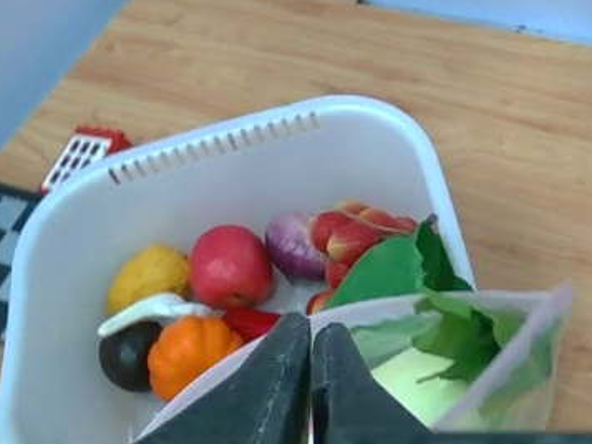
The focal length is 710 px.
### For this image, is the camera closer to the point at [276, 131] or not, when compared with the point at [589, 75]? (yes/no)
Yes

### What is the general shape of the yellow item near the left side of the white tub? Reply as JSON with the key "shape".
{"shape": "rounded"}

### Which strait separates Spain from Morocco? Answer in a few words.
The Strait of Gibraltar

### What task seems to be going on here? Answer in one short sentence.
A gripper seems to be handling a bag of leafy greens at a tub of fruit and vegetables.

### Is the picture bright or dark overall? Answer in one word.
Bright

### How far would I have to move to get from the point at [589, 75] to the orange pumpkin at [191, 348] in a straight line? Roughly is fine.
48cm

### Quick one: depth of the orange pumpkin at [191, 348]? Roughly is fine.
57cm

### Is the point at [27, 116] at less than 50cm from the camera? (yes/no)
No

